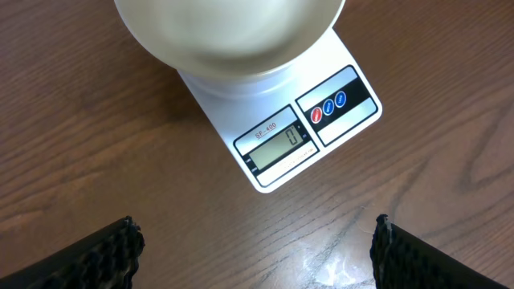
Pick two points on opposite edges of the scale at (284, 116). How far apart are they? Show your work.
Physical span: about 15.1 cm
Edge pixels: (220, 135), (348, 50)
Apparent span = sqrt((348 - 220)^2 + (135 - 50)^2) = 154 px
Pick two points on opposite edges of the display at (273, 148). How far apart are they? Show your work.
Physical span: about 5.2 cm
Edge pixels: (254, 161), (298, 132)
Apparent span = sqrt((298 - 254)^2 + (161 - 132)^2) = 53 px
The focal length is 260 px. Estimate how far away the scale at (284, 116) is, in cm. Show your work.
Distance from the camera = focal length * physical span / apparent span = 260 * 15.1 / 154 = 25.5 cm
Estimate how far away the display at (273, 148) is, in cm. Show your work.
Distance from the camera = focal length * physical span / apparent span = 260 * 5.2 / 53 = 25.5 cm
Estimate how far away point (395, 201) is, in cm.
26.9
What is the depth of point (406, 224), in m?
0.268
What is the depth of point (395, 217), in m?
0.268
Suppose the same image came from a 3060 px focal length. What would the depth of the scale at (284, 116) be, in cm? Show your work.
Distance from the camera = focal length * physical span / apparent span = 3060 * 15.1 / 154 = 300.0 cm
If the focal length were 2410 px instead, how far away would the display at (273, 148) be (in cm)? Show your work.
Distance from the camera = focal length * physical span / apparent span = 2410 * 5.2 / 53 = 236.5 cm
